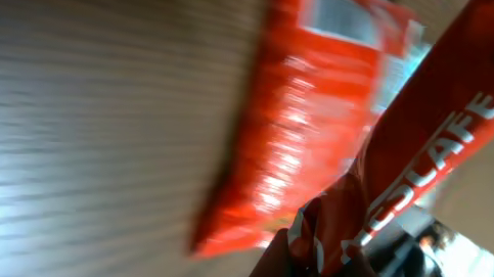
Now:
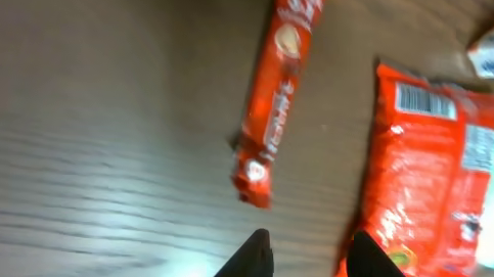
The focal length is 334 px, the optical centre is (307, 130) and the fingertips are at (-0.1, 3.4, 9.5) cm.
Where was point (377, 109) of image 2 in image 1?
[273, 22]
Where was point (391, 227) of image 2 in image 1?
[272, 197]
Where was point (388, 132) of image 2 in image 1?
[286, 64]
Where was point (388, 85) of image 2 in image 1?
out of view
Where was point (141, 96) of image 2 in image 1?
out of view
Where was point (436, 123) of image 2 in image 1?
[353, 51]
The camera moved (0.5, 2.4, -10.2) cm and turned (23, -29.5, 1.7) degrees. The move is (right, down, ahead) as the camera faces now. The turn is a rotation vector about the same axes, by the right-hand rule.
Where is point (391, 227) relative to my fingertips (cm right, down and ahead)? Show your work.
Match in image 1: (272, 197)
Lens distortion: small
Without the rotation = (272, 197) rotated by (-23, 29.5, -1.7) degrees = (472, 376)
Shift in y = 376 − 227 = 149 px
Pixels from centre = 376 − 130 = 246 px
Depth = (focal length × move down − pixels from centre × move ahead) ÷ shift = (334 × 2.4 − 246 × (-10.2)) ÷ 149 = (801.6 − (-2509.2)) ÷ 149 = 3310.8 ÷ 149 = 22.2 cm
Right of the camera = (x − centre x) × depth ÷ focal length = (391 − 307) × 22.2 ÷ 334 = 5.6 cm
Down from the camera = (y − centre y) × depth ÷ focal length = (227 − 130) × 22.2 ÷ 334 = 6.4 cm
From the fingertips = (right, down, depth) − fingertips = (5.6, 6.4, 22.2) − (-0.1, 3.4, 9.5) = (5.7, 3.0, 12.7) cm
Between the fingers? no
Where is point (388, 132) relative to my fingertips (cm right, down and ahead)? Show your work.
Match in image 1: (286, 64)
Lens distortion: small
Without the rotation = (286, 64) rotated by (-23, 29.5, -1.7) degrees = (472, 201)
Shift in x = 472 − 388 = 84 px
Pixels from centre = 472 − 307 = 165 px
Depth = (focal length × move right − pixels from centre × move ahead) ÷ shift = (334 × 0.5 − 165 × (-10.2)) ÷ 84 = (167 − (-1683)) ÷ 84 = 1850 ÷ 84 = 22.0 cm
Right of the camera = (x − centre x) × depth ÷ focal length = (388 − 307) × 22.0 ÷ 334 = 5.3 cm
Down from the camera = (y − centre y) × depth ÷ focal length = (132 − 130) × 22.0 ÷ 334 = 0.1 cm
From the fingertips = (right, down, depth) − fingertips = (5.3, 0.1, 22.0) − (-0.1, 3.4, 9.5) = (5.4, -3.3, 12.5) cm
Between the fingers? no
